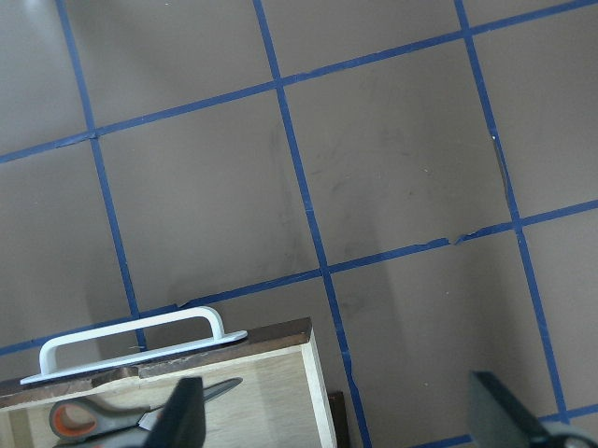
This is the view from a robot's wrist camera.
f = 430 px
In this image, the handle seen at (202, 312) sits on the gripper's left.
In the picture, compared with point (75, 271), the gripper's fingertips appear lower.
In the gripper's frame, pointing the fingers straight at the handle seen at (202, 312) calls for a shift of 11.2 centimetres to the left and 5.5 centimetres down.
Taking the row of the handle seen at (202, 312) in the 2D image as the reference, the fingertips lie below it.
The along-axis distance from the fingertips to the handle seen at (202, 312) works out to 27.0 centimetres.
